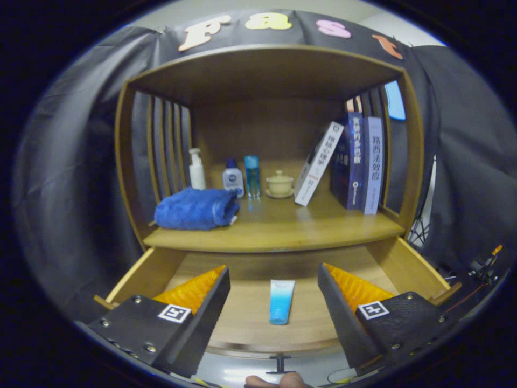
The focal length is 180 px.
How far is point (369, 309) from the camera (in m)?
0.065
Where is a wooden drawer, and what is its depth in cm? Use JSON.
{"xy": [411, 267], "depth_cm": 23.0}
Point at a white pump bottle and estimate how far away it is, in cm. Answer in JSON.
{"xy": [196, 170], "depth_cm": 47.1}
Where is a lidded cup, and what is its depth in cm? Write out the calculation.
Position in the image: (280, 184)
Edges: (265, 184), (293, 184)
Size in the image = 293 - 265 = 28 px
Actual size ≈ 7.9 cm
Depth = focal length · actual size / size in the image = 180 · 7.9 / 28 = 50.8 cm
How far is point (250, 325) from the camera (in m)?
0.219
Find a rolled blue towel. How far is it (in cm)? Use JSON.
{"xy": [196, 208], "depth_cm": 31.9}
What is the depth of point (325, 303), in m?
0.261
